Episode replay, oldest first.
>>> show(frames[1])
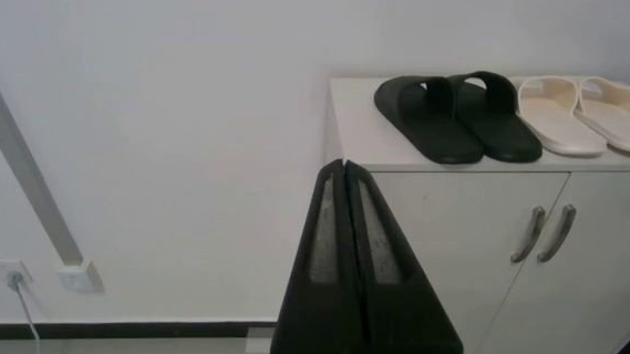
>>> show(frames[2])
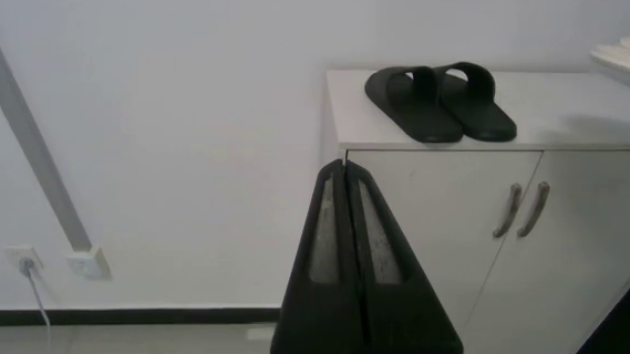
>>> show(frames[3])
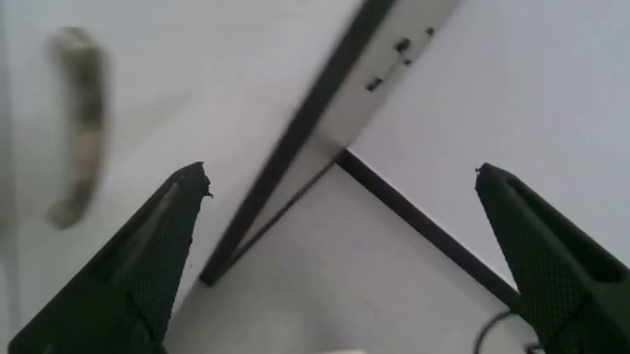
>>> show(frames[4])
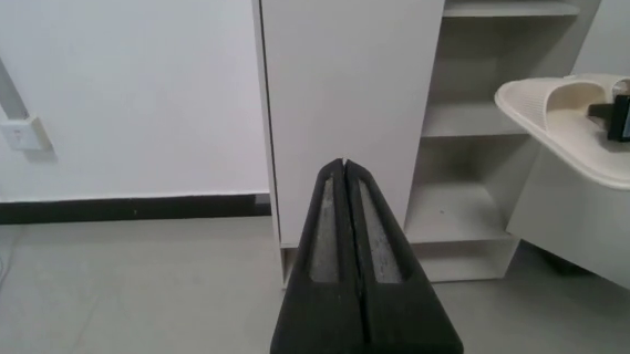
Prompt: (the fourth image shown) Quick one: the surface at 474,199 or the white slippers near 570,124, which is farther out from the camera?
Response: The more distant is the surface at 474,199.

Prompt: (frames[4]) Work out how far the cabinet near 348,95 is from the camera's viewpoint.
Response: It's roughly 524 millimetres from the lens.

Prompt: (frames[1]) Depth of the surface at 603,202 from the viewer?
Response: Estimated at 415 millimetres.

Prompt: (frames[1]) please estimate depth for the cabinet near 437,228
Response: Around 416 millimetres.

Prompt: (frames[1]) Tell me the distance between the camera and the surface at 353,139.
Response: Depth: 398 millimetres.

